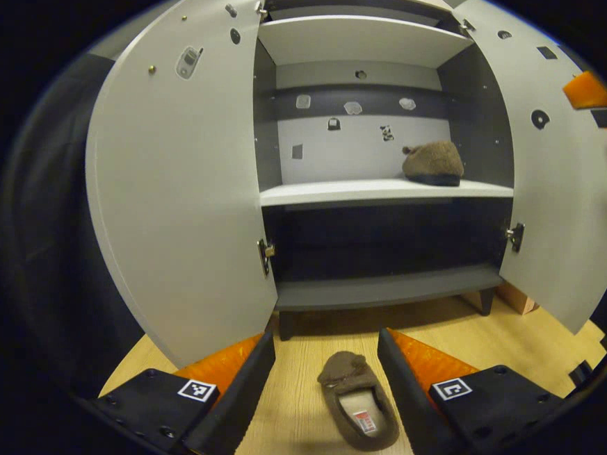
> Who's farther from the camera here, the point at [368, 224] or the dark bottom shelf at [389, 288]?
It would be the point at [368, 224].
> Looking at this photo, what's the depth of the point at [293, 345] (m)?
I'd estimate 0.350 m.
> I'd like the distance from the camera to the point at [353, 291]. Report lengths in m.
Roughly 0.363 m from the viewpoint.
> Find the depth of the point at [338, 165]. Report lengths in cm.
The point at [338, 165] sits about 55.2 cm away.
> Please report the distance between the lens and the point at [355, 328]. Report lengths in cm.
The camera is 37.5 cm from the point at [355, 328].
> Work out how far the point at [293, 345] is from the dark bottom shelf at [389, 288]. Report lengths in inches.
Approximately 8.2 in.
